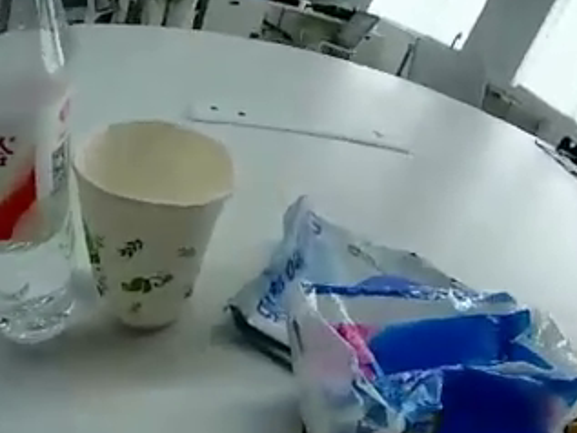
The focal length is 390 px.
### Which one is more distant from the lens: the flat blue pouch located at (x=299, y=270) or the blue tissue pack located at (x=454, y=408)?
flat blue pouch

### What depth does the camera see the paper cup located at (x=150, y=242) at? (Unit: m)
0.138

### Tell me how far into the scene the spot at pixel (x=44, y=248) sits, measured from the camera. (Unit: m)
0.129

### How far is the spot at pixel (x=354, y=204) from me, looking through this camera? (Unit: m)
0.335

